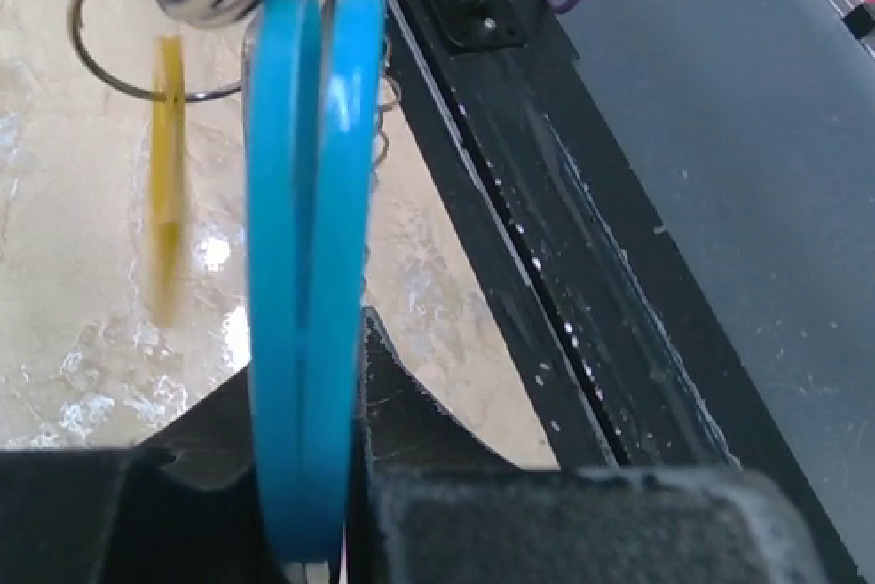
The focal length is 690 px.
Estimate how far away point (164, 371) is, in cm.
30.9
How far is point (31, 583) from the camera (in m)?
0.030
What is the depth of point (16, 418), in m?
0.280
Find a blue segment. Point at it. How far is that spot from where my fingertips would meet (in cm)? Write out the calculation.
Where the fingertips would meet: pixel (336, 320), depth ≈ 14.8 cm
Blue segment: pixel (311, 121), depth ≈ 6.4 cm
Forward = object depth - fingertip depth = 6.4 - 14.8 = -8.4 cm
Right of the fingertips ≈ 0.2 cm
Down from the fingertips ≈ -3.2 cm
Straight-line distance = sqrt(forward^2 + right^2 + down^2) = sqrt((-8.4)^2 + 0.2^2 + (-3.2)^2) = 9.0 cm
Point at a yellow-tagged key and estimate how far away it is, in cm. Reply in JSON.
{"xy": [169, 213], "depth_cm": 34.2}
